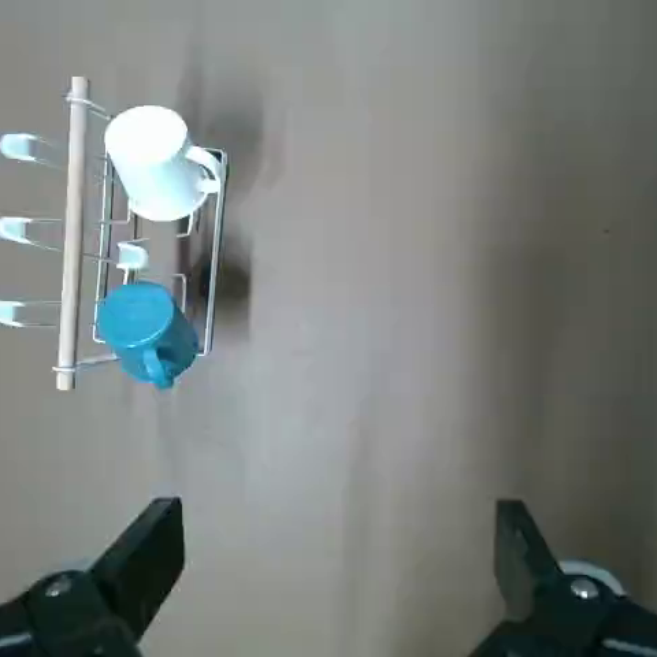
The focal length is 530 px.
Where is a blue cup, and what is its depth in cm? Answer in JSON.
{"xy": [141, 322], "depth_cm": 44.7}
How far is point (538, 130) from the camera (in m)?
0.560
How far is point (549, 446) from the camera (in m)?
0.603
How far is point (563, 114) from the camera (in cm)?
55.7
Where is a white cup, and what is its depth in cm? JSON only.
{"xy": [169, 177], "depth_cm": 43.8}
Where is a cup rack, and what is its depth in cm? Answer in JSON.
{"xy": [17, 147], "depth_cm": 42.6}
